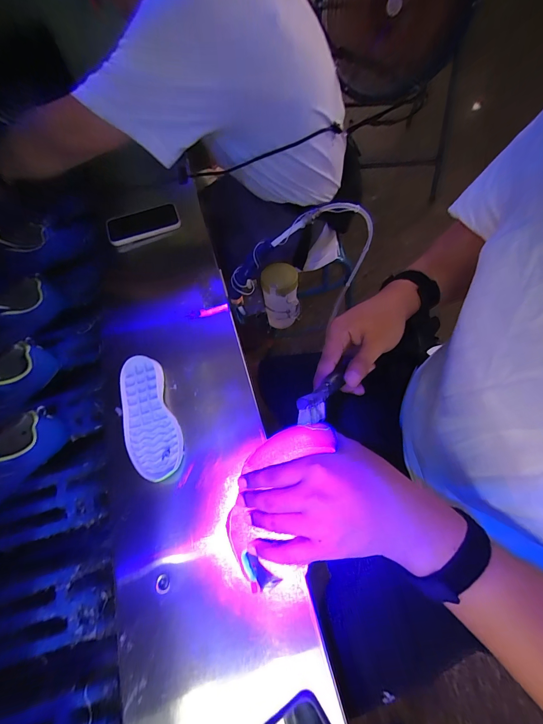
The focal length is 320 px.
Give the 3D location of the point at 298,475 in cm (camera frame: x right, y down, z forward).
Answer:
(2.3, 9.9, 27.7)

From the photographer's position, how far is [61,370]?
61.3cm

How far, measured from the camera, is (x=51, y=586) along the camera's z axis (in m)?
0.459

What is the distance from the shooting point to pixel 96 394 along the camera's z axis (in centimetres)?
58.1

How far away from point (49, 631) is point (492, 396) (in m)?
0.626

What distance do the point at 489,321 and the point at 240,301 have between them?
40.6 cm

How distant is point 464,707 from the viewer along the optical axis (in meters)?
0.890

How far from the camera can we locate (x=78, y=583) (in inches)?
17.94

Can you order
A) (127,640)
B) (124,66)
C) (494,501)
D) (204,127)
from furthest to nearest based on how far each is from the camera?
(204,127) > (124,66) > (127,640) > (494,501)

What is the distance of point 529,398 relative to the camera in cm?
25.9

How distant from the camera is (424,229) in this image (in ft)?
5.673

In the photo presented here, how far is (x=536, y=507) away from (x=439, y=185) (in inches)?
78.11

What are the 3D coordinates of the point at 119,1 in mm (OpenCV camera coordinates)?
(-253, -600, 529)

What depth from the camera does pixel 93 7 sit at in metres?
0.601

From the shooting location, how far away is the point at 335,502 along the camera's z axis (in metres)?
0.256

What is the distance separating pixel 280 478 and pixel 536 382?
0.732 ft

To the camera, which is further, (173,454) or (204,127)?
(204,127)

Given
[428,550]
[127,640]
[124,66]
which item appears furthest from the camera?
[124,66]

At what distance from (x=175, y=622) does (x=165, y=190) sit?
0.732m

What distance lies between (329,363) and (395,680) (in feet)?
1.632

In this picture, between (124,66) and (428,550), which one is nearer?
(428,550)

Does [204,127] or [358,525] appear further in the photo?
[204,127]

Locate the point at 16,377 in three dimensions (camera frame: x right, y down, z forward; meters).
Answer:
(-0.440, 0.027, 0.548)
